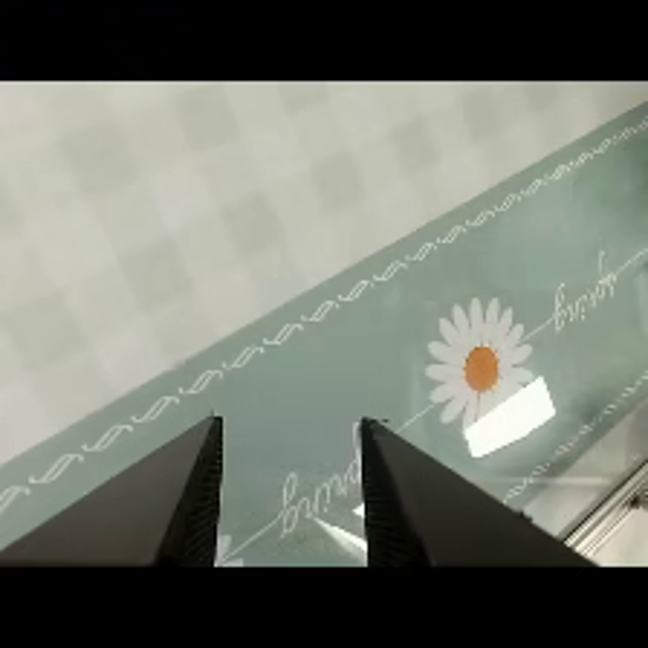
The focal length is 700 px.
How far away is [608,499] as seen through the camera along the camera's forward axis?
65.3cm

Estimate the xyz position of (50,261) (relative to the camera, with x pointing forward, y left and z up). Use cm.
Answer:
(41.1, 14.8, 4.3)

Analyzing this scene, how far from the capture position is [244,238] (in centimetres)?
47.2

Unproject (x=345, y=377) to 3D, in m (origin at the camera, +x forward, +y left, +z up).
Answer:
(0.511, -0.032, -0.031)

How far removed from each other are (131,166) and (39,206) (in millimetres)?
62

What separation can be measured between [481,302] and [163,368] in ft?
0.903

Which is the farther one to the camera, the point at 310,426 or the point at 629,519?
the point at 629,519

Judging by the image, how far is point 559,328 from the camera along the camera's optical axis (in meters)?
0.621

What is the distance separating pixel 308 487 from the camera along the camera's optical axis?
1.626 ft

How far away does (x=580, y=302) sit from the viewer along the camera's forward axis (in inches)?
24.94

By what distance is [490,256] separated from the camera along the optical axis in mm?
581

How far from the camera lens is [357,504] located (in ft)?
1.688

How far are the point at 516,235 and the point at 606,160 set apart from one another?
5.49 inches

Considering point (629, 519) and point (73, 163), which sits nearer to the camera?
point (73, 163)

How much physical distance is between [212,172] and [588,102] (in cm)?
38.4

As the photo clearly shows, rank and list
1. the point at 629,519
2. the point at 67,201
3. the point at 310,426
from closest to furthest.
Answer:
the point at 67,201, the point at 310,426, the point at 629,519

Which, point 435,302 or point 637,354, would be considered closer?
point 435,302

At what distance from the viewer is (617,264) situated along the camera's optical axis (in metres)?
0.658

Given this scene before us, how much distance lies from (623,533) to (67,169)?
0.582 meters

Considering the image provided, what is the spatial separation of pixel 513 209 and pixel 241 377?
0.942 feet

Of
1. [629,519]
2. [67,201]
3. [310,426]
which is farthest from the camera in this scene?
[629,519]

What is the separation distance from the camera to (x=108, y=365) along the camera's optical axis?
1.403ft

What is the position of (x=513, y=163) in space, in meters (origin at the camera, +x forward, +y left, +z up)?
(0.593, -0.181, 0.147)
